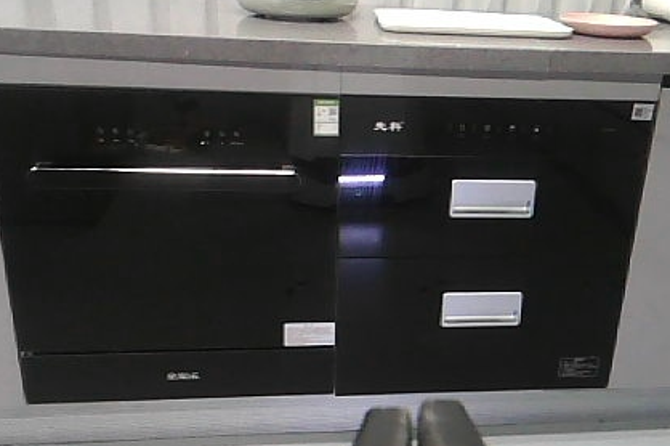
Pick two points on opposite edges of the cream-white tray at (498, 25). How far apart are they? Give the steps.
Physical span ≈ 38.4 cm
Edges: (375, 19), (570, 29)
Span in the image = √((570 - 375)² + (29 - 19)²) = 195 px
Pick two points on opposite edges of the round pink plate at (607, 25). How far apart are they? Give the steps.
Physical span ≈ 17.6 cm
Edges: (563, 22), (652, 29)
Span in the image = √((652 - 563)² + (29 - 22)²) = 89 px
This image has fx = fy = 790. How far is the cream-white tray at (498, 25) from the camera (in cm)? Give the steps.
Distance = focal length · physical span / span in the image = 790 · 38.4 / 195 = 155.6 cm
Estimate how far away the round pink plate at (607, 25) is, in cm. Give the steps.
Distance = focal length · physical span / span in the image = 790 · 17.6 / 89 = 156.2 cm
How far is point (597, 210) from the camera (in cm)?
155.3
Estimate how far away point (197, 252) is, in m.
1.472
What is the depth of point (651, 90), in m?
1.459
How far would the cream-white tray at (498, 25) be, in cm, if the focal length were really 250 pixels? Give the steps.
Distance = focal length · physical span / span in the image = 250 · 38.4 / 195 = 49.2 cm
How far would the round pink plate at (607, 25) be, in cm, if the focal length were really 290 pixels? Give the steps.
Distance = focal length · physical span / span in the image = 290 · 17.6 / 89 = 57.3 cm
